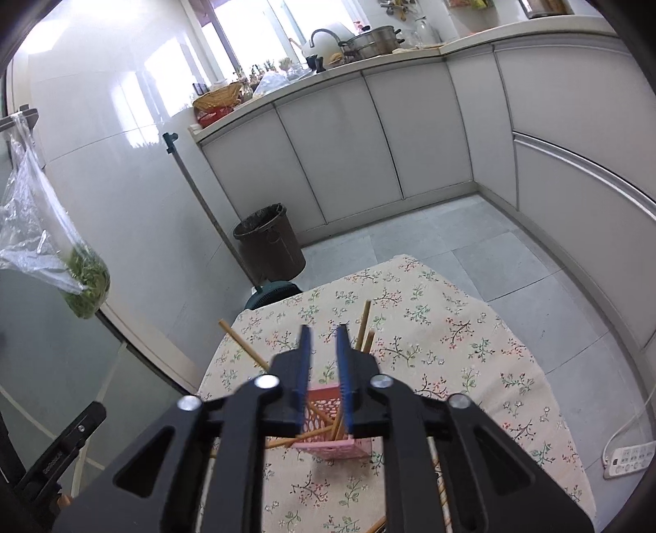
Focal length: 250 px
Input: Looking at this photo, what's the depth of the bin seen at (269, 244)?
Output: I'd say 102.8 cm.
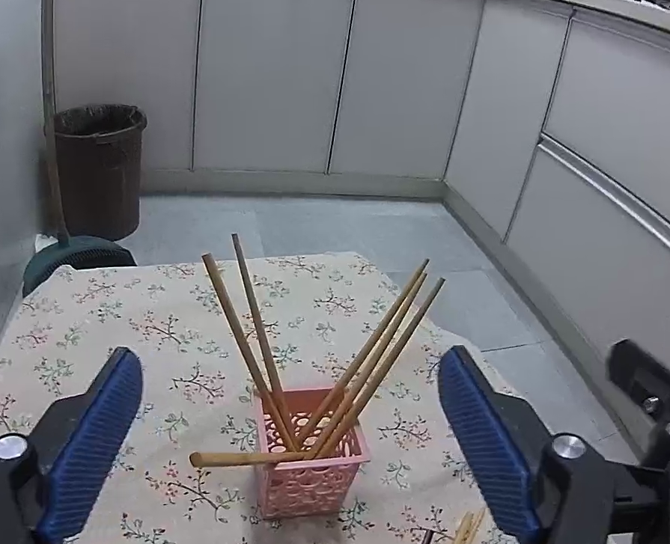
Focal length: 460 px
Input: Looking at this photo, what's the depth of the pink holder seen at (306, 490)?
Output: I'd say 33.8 cm.
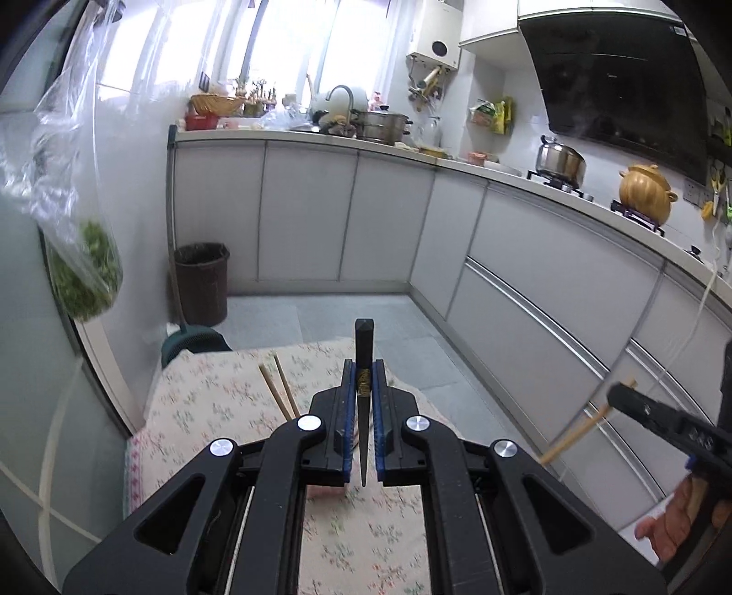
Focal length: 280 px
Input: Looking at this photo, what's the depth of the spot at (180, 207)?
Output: I'd say 98.1 cm.
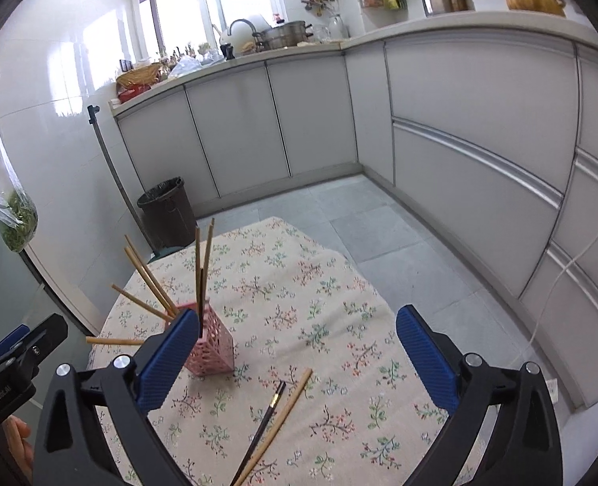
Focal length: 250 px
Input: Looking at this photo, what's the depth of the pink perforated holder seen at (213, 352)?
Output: I'd say 29.3 cm.
